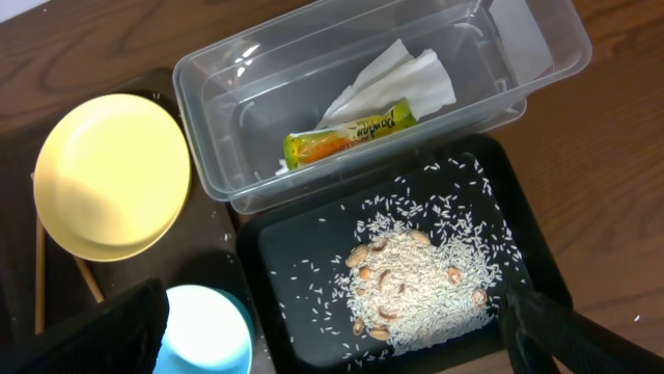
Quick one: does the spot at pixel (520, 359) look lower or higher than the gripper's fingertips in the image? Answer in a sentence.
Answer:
In the image, the spot at pixel (520, 359) appears lower than the gripper's fingertips.
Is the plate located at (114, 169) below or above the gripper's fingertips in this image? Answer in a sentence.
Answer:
In the image, the plate located at (114, 169) is above the gripper's fingertips.
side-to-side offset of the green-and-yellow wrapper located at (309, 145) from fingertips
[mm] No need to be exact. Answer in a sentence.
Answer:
To line the gripper up with the green-and-yellow wrapper, it needs to move 21 millimeters to the left.
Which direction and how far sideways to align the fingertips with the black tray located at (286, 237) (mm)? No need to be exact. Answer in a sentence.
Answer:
In the left-right direction, the black tray located at (286, 237) is displaced from the claw by 46 millimeters to the left.
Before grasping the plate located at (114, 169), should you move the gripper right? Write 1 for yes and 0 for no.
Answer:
0
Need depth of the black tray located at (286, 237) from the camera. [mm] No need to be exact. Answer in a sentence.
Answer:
The depth of the black tray located at (286, 237) is 356 millimeters.
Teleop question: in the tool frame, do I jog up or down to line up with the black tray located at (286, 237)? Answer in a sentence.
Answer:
For pointing at the black tray located at (286, 237), the required vertical shift in the gripper frame is down.
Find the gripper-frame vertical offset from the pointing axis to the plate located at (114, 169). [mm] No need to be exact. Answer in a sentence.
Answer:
The TCP, moving up or down in gripper coordinates to center on the plate located at (114, 169), needs to go 74 millimeters down.
